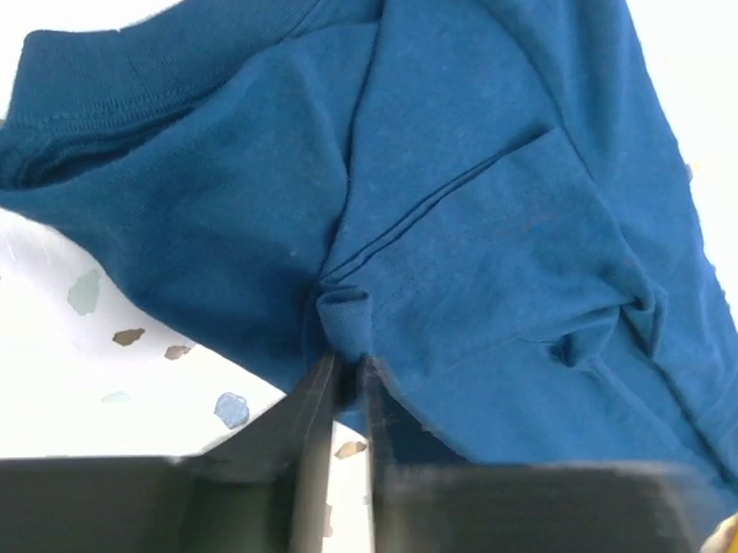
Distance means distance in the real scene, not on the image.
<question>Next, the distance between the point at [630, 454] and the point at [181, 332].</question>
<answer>31.9 centimeters</answer>
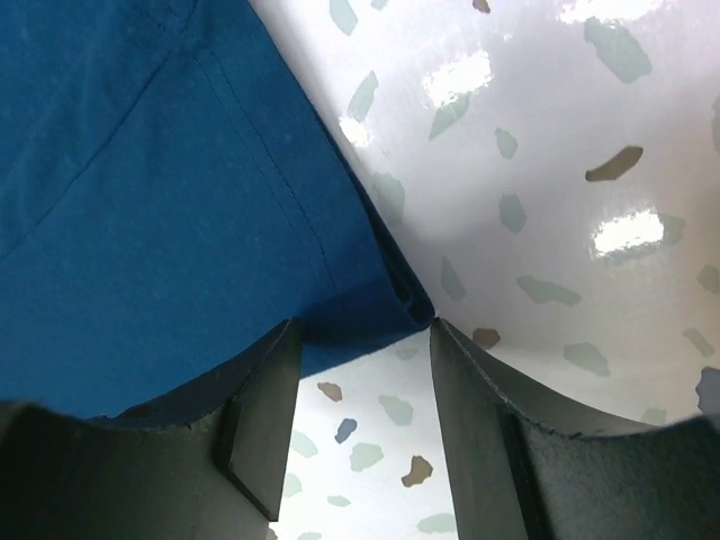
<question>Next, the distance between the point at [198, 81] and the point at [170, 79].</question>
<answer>1.1 centimeters</answer>
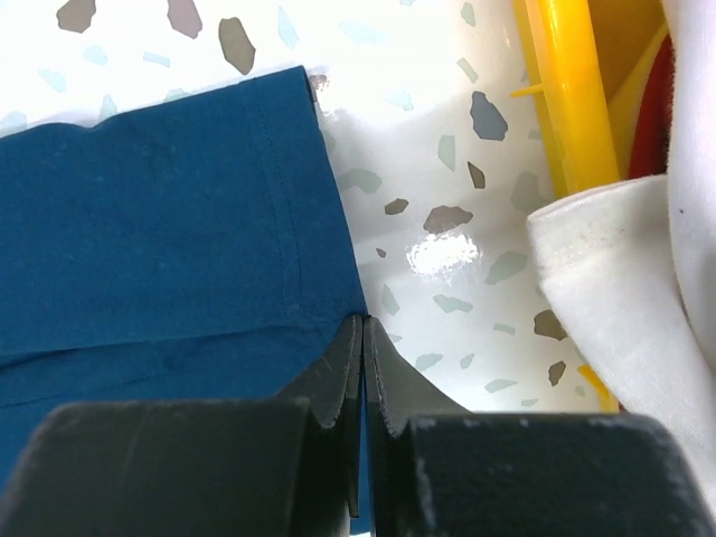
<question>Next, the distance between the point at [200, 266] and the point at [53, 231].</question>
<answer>6.5 centimeters</answer>
